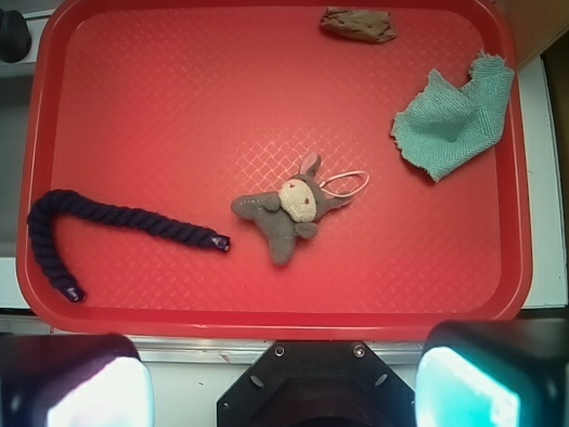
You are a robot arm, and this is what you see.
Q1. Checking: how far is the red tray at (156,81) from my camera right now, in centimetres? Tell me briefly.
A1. Depth: 30.9cm.

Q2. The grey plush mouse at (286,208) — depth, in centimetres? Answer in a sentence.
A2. It's about 25.7cm away.

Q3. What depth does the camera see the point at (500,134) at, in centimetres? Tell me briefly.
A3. 29.1cm.

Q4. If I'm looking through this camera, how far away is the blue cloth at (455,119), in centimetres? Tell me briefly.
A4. Close to 28.5cm.

